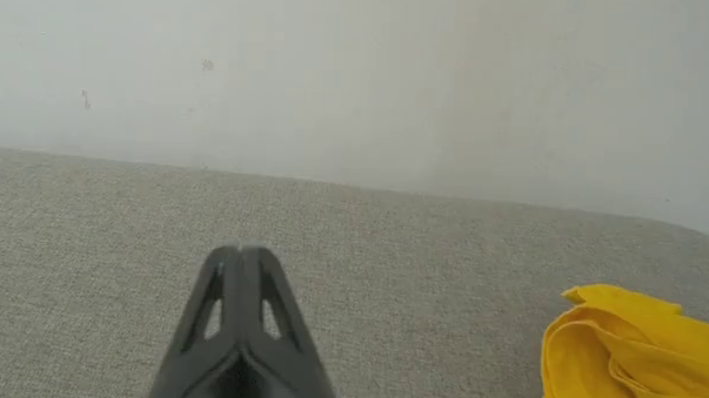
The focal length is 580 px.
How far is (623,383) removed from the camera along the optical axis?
0.833 feet

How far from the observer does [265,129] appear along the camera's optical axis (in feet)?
1.802

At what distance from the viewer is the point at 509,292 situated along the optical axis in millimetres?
357

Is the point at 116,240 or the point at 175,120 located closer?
the point at 116,240

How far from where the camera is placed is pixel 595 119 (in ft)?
1.776

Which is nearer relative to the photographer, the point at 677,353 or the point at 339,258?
the point at 677,353

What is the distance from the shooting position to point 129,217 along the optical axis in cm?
35.7

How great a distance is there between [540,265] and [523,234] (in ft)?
0.128

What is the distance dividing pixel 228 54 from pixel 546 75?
271 mm

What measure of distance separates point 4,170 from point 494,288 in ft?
1.134

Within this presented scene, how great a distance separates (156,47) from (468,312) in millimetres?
355

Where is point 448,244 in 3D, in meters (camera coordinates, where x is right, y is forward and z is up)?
(0.059, 0.395, -0.029)

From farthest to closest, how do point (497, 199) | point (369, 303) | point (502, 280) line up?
point (497, 199) → point (502, 280) → point (369, 303)

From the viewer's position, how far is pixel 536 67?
515mm

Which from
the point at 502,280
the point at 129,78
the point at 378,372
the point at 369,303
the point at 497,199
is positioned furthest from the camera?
the point at 497,199

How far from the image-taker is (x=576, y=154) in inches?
22.04

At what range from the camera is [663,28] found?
0.497 meters

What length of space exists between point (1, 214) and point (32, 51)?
9.39 inches

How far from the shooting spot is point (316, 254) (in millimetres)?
355

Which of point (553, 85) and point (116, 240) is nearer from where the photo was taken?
point (116, 240)

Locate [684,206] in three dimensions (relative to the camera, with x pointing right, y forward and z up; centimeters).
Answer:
(29.6, 58.6, -0.6)

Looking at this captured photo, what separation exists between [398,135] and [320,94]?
8.2 cm

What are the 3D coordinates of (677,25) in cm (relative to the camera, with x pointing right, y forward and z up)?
(24.8, 49.5, 13.6)
